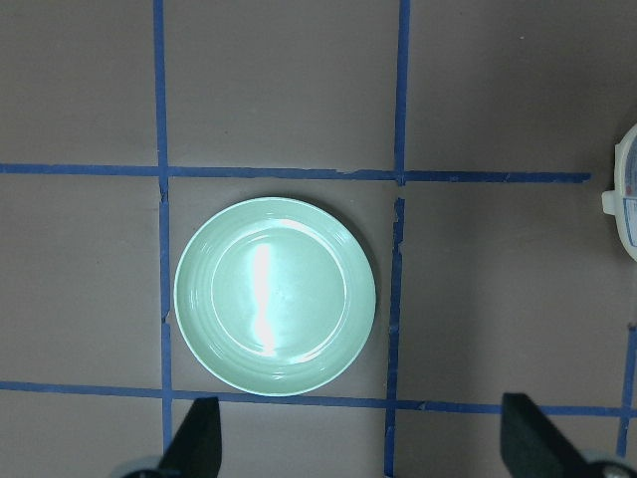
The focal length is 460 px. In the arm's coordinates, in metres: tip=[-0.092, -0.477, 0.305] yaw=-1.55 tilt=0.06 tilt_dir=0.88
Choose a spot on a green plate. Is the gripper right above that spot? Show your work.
Green plate: at (276, 295)
Spot straight below the gripper: (350, 273)
Error right in the picture ~ -0.077 m
Error up in the picture ~ -0.022 m
Picture right, in the arm's axes = (cos(yaw), sin(yaw)) = (cos(-1.55), sin(-1.55)) = (0.021, -1.000)
Picture up, in the arm's axes = (-sin(yaw), cos(yaw)) = (1.000, 0.021)
Move = error right * picture right + error up * picture up = -0.077 * (0.021, -1.000) + (-0.022) * (1.000, 0.021) = (-0.024, 0.077) m
Goal = tip + move = (-0.092, -0.477) + (-0.024, 0.077) = (-0.116, -0.400) m
Length of the move = sqrt((-0.024)**2 + 0.077**2) = 0.081 m
Lined up (within 0.02 m)? 0.081 >= 0.02, so no
